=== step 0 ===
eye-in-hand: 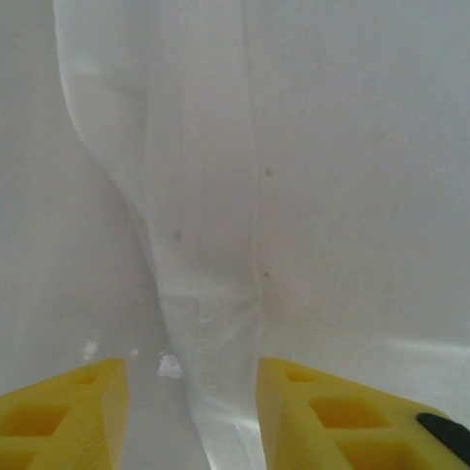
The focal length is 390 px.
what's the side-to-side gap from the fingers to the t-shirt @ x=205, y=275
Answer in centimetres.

Right by 0.5 cm.

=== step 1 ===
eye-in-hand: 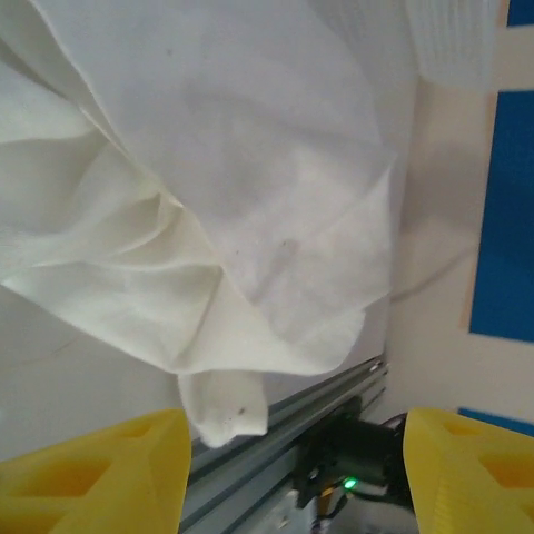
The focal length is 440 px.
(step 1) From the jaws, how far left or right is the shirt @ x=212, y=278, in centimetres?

Left by 3.4 cm.

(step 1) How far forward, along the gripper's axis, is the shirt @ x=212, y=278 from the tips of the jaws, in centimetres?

Roughly 8.9 cm.

